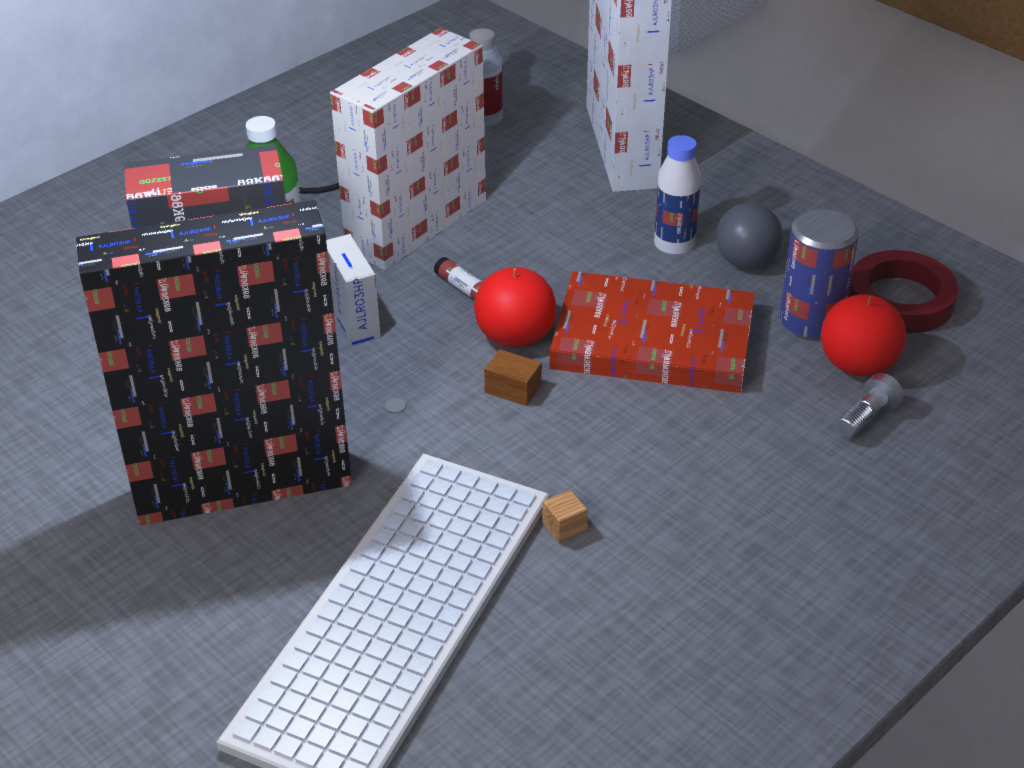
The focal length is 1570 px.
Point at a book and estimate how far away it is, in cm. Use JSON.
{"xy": [653, 331], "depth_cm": 158.8}
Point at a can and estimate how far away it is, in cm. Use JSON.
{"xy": [817, 269], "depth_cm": 155.3}
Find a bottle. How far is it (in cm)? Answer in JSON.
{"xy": [678, 197], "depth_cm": 167.7}
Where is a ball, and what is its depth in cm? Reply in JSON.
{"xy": [749, 236], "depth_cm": 165.6}
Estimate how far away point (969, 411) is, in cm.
153.2
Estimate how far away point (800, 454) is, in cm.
148.9
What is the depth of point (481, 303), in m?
1.574
